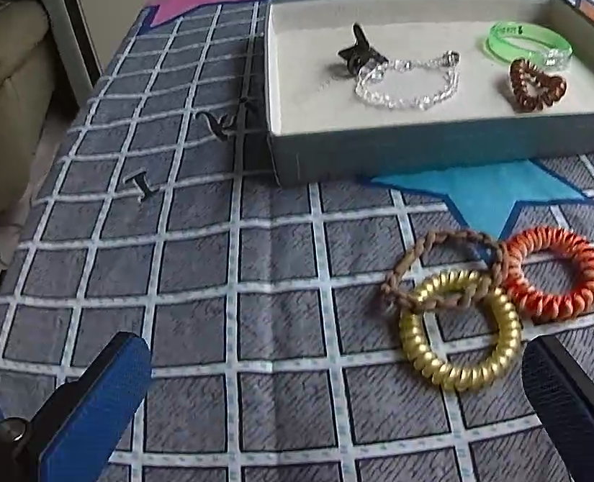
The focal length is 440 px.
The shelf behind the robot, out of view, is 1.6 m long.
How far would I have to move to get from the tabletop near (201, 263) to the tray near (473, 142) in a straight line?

~15.7 cm

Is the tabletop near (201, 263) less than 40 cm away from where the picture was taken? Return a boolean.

true

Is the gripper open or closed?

Open

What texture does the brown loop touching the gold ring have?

Braided or twisted

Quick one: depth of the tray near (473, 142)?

~22.4 cm

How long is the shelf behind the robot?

1.6 m

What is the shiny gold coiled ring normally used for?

Tying up hair

